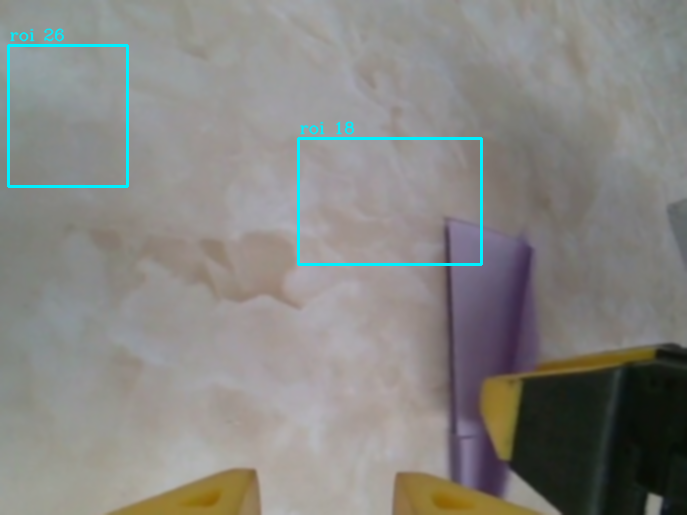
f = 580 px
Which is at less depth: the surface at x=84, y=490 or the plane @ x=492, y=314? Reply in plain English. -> Going with the surface at x=84, y=490.
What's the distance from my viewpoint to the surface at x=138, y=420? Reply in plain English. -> About 16.6 cm from the camera.
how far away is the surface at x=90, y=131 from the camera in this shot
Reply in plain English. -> The depth is 17.2 cm.
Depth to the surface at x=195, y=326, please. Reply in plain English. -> About 18.5 cm.
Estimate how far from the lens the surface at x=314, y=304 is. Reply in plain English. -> Somewhere near 22.0 cm.
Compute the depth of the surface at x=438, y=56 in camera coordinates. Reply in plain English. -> It's 30.2 cm away.
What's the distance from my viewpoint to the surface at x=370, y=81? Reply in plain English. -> The depth is 26.3 cm.
